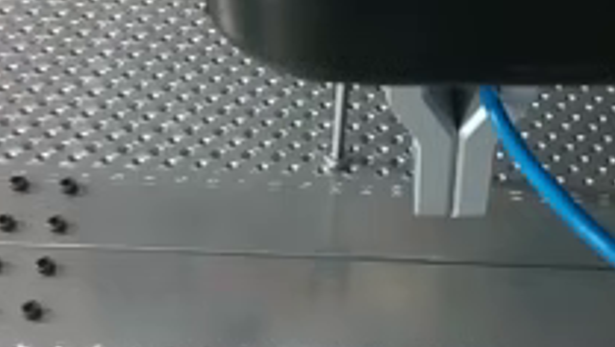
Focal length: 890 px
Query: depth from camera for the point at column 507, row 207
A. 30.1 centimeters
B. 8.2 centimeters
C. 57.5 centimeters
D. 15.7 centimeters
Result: C. 57.5 centimeters
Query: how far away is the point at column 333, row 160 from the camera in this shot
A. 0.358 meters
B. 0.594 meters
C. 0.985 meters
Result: B. 0.594 meters
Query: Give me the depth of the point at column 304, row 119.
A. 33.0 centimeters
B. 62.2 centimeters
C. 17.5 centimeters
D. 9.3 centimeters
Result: B. 62.2 centimeters
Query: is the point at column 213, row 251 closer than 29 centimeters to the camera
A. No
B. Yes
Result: A. No
